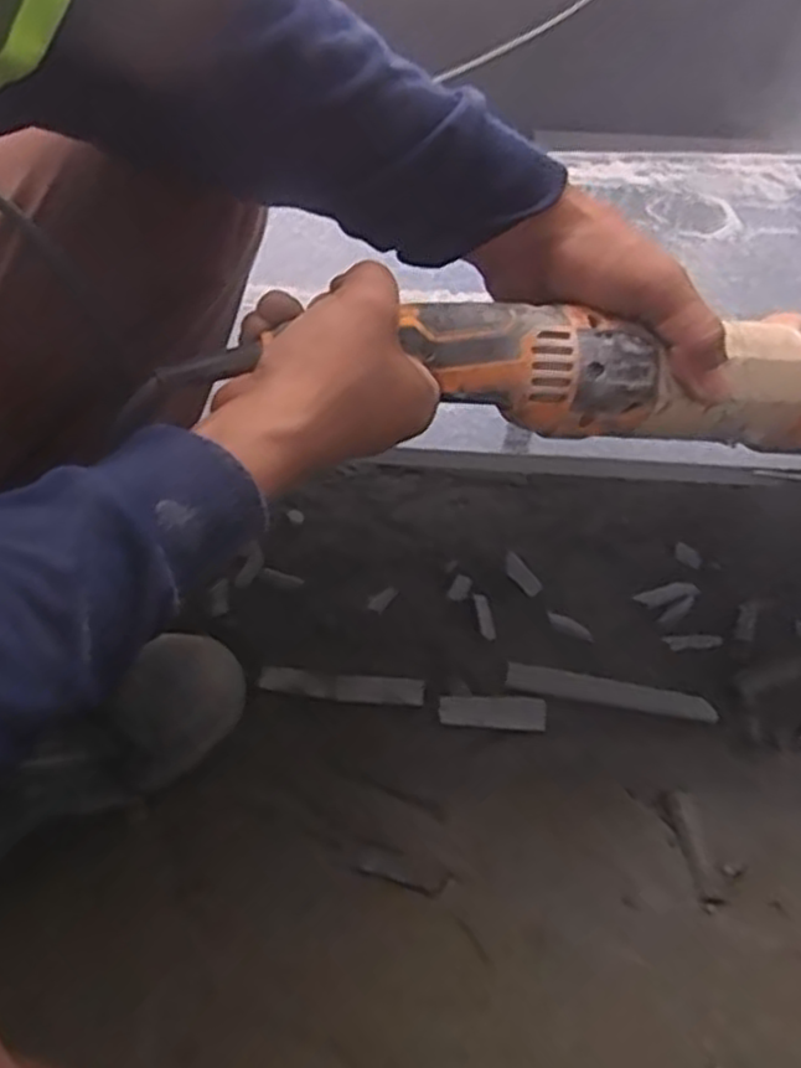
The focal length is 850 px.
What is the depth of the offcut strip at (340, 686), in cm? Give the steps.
Opposite edges: (258, 680), (424, 694)
Real size ≈ 13.0 cm
Size in pixels = sqrt((424 - 258)^2 + (694 - 680)^2) = 167 px
Distance = focal length * real size / size in pixels = 850 * 13.0 / 167 = 66.2 cm
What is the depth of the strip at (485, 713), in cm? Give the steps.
Opposite edges: (438, 709), (546, 715)
Real size ≈ 8.1 cm
Size in pixels = sqrt((546 - 438)^2 + (715 - 709)^2) = 108 px
Distance = focal length * real size / size in pixels = 850 * 8.1 / 108 = 63.8 cm
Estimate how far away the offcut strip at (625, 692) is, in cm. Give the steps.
Opposite edges: (506, 674), (717, 713)
Real size ≈ 16.2 cm
Size in pixels = sqrt((717 - 506)^2 + (713 - 674)^2) = 215 px
Distance = focal length * real size / size in pixels = 850 * 16.2 / 215 = 64.0 cm
